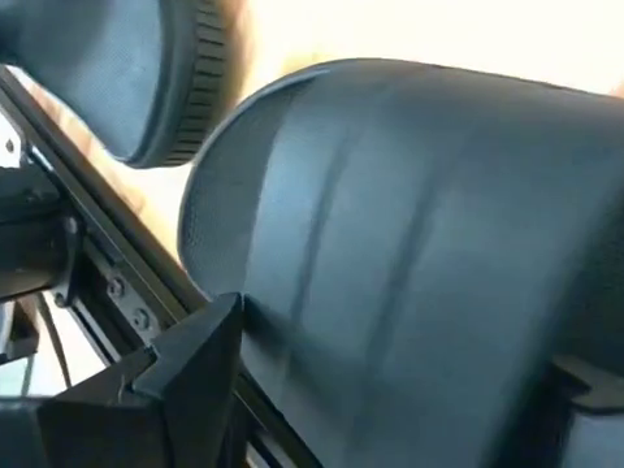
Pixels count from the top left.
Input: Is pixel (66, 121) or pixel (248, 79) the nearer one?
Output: Pixel (248, 79), I think.
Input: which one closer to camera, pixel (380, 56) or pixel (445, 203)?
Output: pixel (445, 203)
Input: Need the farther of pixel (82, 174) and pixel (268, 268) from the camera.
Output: Pixel (82, 174) is deeper.
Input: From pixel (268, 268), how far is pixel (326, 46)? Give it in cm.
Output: My estimate is 8.7 centimeters.
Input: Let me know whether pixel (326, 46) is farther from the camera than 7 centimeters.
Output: Yes.
